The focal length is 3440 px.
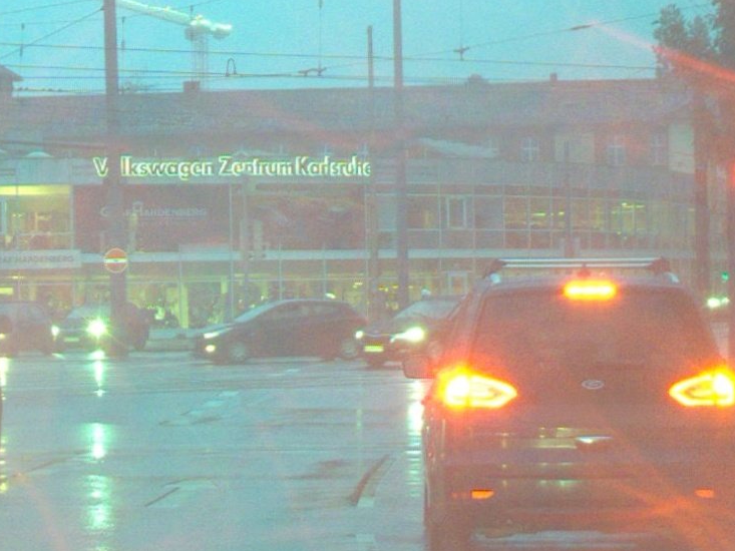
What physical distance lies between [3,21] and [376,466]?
20450 mm

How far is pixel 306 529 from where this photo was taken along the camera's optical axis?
19.6 metres

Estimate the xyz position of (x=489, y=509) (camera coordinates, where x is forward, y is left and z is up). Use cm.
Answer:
(1946, -69, -132)

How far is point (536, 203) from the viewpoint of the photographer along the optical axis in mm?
19402

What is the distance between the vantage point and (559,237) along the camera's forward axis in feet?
63.8

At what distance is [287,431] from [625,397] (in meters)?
1.92

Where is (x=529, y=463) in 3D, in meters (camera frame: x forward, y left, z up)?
(19.45, -0.91, -1.05)

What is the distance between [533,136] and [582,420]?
1606mm

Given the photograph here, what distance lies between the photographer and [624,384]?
19.5 m

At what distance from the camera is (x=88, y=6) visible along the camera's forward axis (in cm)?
3951

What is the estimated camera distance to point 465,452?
19516 millimetres

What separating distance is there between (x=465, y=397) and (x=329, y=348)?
0.84 metres

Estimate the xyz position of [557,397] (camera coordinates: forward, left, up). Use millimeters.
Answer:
(19549, -1073, -686)

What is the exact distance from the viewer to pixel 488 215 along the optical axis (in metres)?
19.4

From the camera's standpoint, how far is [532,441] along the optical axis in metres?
19.4

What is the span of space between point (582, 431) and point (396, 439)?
1.04 meters

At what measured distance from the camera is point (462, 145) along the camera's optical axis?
63.6ft
